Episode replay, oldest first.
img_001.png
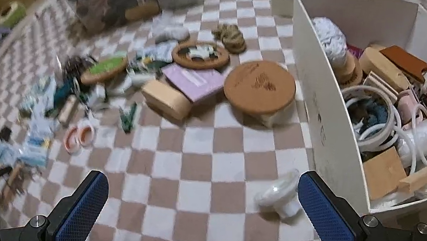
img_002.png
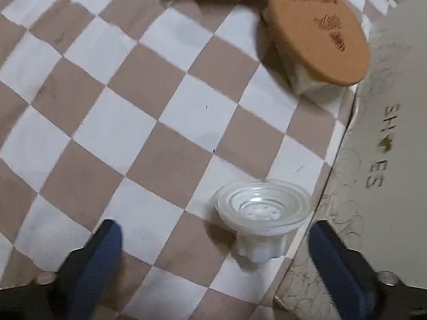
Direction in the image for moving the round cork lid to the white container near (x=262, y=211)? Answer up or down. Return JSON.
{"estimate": "down"}

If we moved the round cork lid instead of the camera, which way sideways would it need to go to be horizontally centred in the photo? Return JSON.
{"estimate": "left"}

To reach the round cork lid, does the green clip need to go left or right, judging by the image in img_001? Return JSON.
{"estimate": "right"}

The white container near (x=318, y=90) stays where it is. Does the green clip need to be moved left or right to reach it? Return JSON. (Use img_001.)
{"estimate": "right"}

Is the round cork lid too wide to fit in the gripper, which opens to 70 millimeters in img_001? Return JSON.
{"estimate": true}

